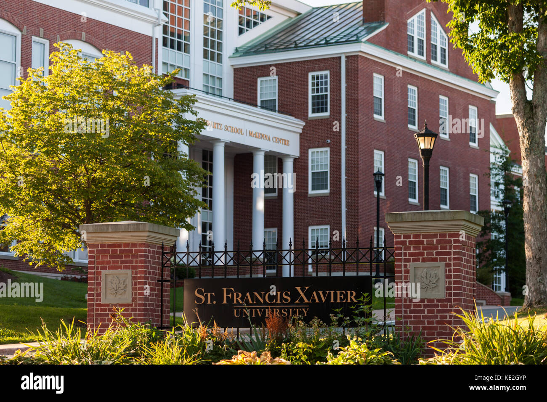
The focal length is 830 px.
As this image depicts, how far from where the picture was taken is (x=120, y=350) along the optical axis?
10219 mm

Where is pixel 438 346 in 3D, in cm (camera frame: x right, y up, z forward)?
(216, -191, 1091)

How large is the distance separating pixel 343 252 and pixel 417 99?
33.9m

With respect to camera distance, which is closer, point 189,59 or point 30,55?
point 30,55

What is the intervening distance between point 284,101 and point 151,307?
3042cm

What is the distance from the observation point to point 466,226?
1097cm

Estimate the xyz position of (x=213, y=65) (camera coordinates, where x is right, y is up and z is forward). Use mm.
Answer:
(-3085, 7032, 43188)

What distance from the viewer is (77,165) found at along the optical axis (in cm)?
2142

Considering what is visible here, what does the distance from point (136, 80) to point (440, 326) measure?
46.4ft

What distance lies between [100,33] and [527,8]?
59.7ft

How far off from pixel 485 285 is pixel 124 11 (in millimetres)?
20509

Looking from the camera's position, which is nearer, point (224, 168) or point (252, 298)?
point (252, 298)

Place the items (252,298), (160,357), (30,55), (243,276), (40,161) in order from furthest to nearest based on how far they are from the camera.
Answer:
(243,276) → (30,55) → (40,161) → (252,298) → (160,357)

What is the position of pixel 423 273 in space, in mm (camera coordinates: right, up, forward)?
(1988, -957, 11047)

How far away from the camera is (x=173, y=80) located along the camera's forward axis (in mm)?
24000

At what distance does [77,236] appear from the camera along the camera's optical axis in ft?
73.7

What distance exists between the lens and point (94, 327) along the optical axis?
12484mm

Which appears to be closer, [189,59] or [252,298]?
[252,298]

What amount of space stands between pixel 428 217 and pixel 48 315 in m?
12.6

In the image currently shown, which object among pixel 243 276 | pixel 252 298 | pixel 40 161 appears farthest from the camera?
pixel 243 276

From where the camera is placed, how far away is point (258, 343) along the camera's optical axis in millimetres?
10969

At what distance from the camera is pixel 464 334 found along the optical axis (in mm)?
9844

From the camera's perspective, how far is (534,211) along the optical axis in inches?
893
